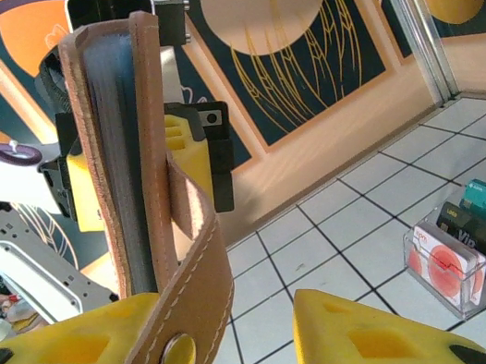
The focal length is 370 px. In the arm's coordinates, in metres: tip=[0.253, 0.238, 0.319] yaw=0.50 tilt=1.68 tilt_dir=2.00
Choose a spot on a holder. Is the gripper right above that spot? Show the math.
Holder: pixel (111, 134)
Spot straight below the gripper: (225, 309)
Error right in the picture ≈ -0.003 m
Error up in the picture ≈ 0.012 m
Picture right, in the arm's axes = (cos(yaw), sin(yaw)) = (cos(0.50), sin(0.50)) = (0.878, 0.479)
Picture up, in the arm's axes = (-sin(yaw), cos(yaw)) = (-0.479, 0.878)
Move = error right × picture right + error up × picture up = -0.003 × (0.878, 0.479) + 0.012 × (-0.479, 0.878) = (-0.008, 0.009) m
Target = tip + move = (0.253, 0.238) + (-0.008, 0.009) = (0.245, 0.247) m
Distance to move = √((-0.008)² + 0.009²) = 0.012 m
Lined up (within 0.02 m)? 0.012 < 0.02, so yes
